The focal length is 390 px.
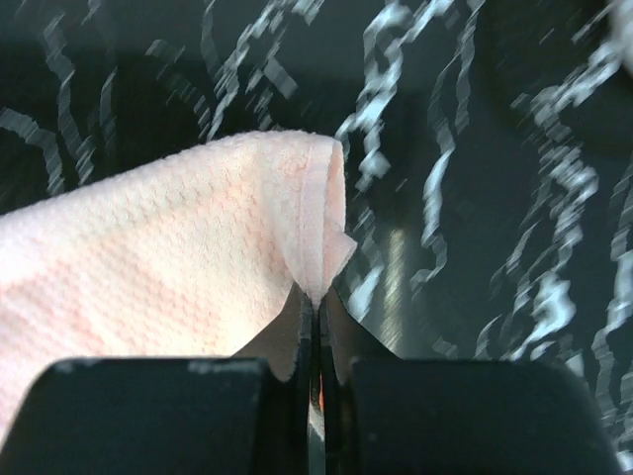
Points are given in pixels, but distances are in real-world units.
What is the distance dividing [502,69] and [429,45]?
0.147ft

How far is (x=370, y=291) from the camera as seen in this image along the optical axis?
0.695 feet

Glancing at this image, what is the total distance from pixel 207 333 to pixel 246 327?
1.9 centimetres

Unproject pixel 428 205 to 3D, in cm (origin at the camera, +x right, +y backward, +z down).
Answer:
(5.9, -21.1, -2.0)

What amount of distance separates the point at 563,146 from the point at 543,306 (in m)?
0.10

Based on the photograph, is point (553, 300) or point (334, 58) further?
point (553, 300)

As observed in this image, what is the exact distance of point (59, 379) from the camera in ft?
0.11

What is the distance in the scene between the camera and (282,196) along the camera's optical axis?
151 millimetres

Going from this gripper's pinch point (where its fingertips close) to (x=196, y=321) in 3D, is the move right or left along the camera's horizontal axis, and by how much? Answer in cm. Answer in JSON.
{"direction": "left", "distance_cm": 5.3}

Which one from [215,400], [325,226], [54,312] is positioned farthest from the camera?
[54,312]

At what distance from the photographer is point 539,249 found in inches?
9.08

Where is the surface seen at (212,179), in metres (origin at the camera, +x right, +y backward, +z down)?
(-0.044, -0.158, -0.025)

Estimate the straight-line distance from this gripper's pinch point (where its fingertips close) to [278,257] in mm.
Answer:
22

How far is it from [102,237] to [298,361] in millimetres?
123

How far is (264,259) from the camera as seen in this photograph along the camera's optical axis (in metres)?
0.16

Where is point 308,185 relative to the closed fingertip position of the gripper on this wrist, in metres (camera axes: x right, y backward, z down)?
(-0.003, 0.003, -0.041)

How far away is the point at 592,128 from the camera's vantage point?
0.23m

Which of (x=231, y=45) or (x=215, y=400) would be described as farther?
(x=231, y=45)

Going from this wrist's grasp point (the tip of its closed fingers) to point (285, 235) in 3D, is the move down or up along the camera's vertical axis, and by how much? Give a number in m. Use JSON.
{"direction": "up", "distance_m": 0.022}

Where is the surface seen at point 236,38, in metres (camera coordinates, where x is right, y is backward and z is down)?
(-0.039, -0.177, -0.094)

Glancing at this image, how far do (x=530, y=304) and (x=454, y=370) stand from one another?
235 millimetres

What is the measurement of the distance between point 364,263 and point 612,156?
167 mm

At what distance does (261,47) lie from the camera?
18.0 cm

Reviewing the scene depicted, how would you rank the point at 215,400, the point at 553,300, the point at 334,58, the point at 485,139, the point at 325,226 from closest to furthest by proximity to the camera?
the point at 215,400 → the point at 325,226 → the point at 334,58 → the point at 485,139 → the point at 553,300

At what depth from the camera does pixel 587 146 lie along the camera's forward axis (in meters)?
0.23

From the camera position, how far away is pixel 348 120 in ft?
0.64
